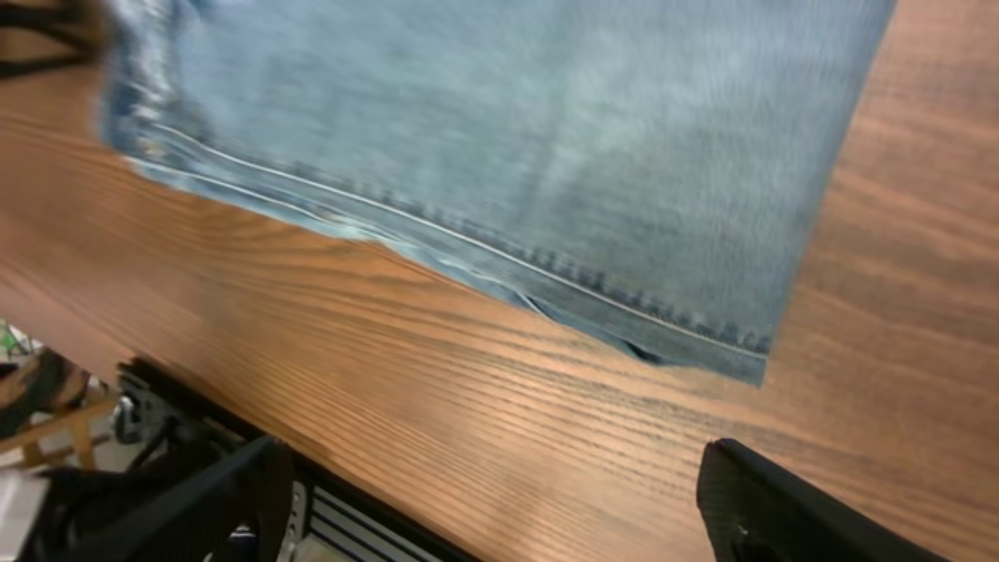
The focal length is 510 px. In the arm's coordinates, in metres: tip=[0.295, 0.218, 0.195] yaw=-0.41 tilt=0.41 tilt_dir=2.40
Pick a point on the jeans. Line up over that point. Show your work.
Jeans: pixel (578, 147)
Going straight down, the gripper lands at: (639, 239)
Error right in the picture ≈ -0.037 m
Error up in the picture ≈ 0.048 m
Picture right, in the arm's axes = (cos(yaw), sin(yaw)) = (cos(-0.41), sin(-0.41)) = (0.917, -0.399)
Picture up, in the arm's axes = (-sin(yaw), cos(yaw)) = (0.399, 0.917)
Move = error right × picture right + error up × picture up = -0.037 × (0.917, -0.399) + 0.048 × (0.399, 0.917) = (-0.015, 0.059) m
Target = tip + move = (0.295, 0.218) + (-0.015, 0.059) = (0.280, 0.277) m
Distance to move = √((-0.015)² + 0.059²) = 0.061 m
Lined up before the move (within 0.02 m)? 0.061 ≥ 0.02, so no
